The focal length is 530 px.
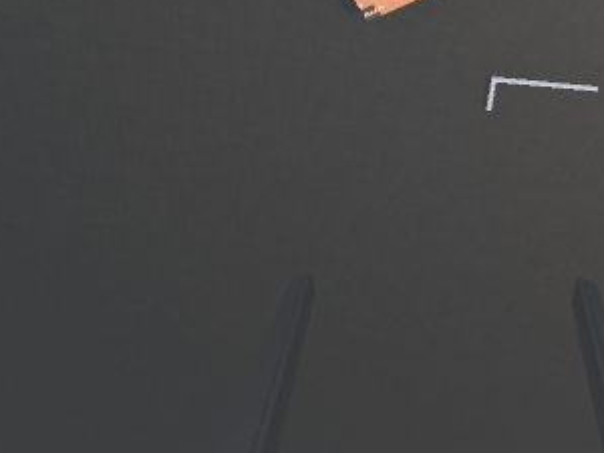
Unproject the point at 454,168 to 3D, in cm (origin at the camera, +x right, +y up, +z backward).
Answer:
(11.6, 4.4, -38.8)

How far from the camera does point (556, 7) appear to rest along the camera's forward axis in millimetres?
281

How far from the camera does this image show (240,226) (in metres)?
0.49

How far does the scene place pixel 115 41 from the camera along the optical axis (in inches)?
14.96

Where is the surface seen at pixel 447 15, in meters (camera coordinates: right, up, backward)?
(0.088, 0.129, -0.304)

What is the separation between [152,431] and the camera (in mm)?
864

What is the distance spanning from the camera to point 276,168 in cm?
43.1

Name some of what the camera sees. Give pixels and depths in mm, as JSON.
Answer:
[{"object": "hex key", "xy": [536, 83], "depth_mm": 317}]

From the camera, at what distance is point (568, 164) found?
35.9 centimetres

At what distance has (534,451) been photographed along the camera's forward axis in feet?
2.36

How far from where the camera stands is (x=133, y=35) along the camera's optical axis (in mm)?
373
